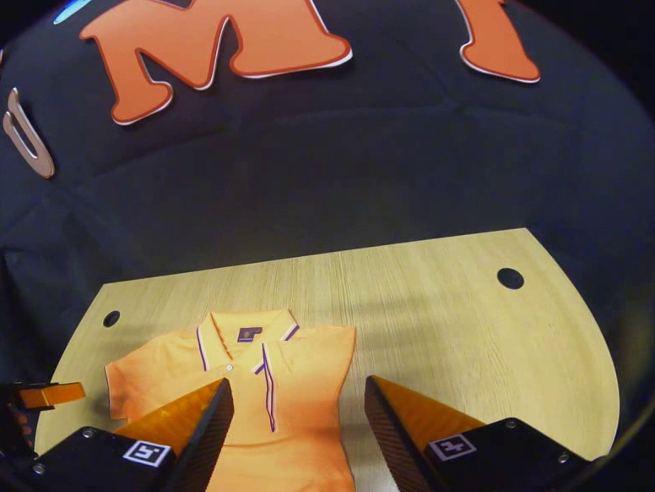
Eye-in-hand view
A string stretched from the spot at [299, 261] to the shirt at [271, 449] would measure 15.6 inches.
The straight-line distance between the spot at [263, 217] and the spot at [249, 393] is 13.0 inches.
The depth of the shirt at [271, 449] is 9.0 inches.
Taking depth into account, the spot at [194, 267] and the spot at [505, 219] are 27.7 inches apart.
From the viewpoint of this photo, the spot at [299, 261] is 21.6 inches away.
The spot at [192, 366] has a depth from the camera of 13.6 inches.
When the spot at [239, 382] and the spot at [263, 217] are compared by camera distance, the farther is the spot at [263, 217].
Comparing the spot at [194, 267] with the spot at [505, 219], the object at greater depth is the spot at [194, 267].
